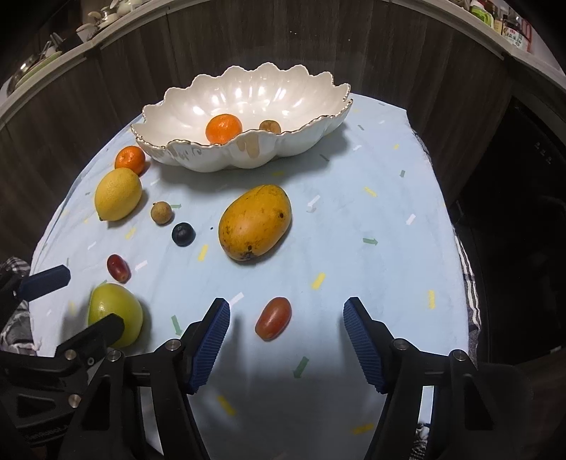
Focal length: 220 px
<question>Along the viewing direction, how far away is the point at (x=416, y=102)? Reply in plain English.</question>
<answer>It's roughly 17.1 inches from the lens.</answer>
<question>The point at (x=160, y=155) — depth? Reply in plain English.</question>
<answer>I'd estimate 7.1 inches.</answer>
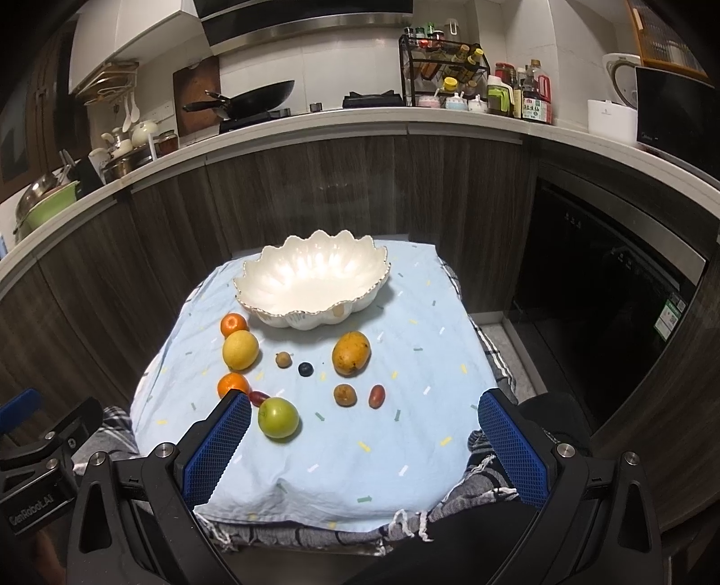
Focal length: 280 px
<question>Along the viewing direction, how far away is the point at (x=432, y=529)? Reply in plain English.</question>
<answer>It's roughly 6.5 inches from the lens.</answer>
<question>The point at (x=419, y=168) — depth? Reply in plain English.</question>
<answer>I'd estimate 27.5 inches.</answer>
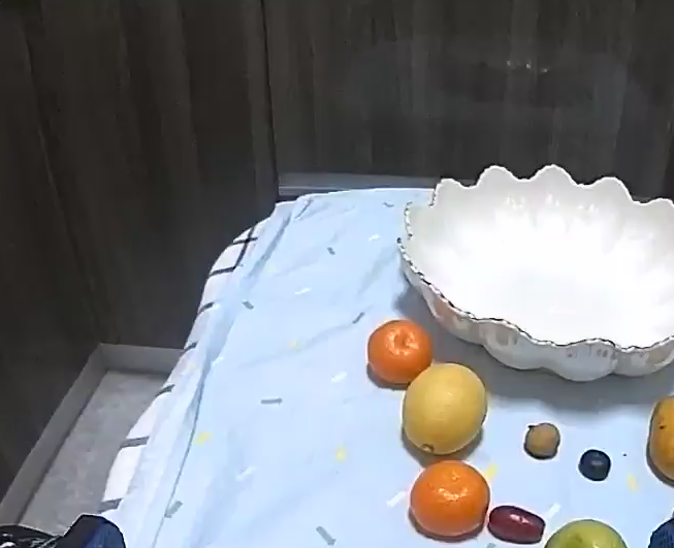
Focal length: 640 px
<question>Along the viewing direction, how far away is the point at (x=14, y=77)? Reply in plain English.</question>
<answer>It's roughly 32.8 inches from the lens.</answer>
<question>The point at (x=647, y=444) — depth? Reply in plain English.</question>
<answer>I'd estimate 15.2 inches.</answer>
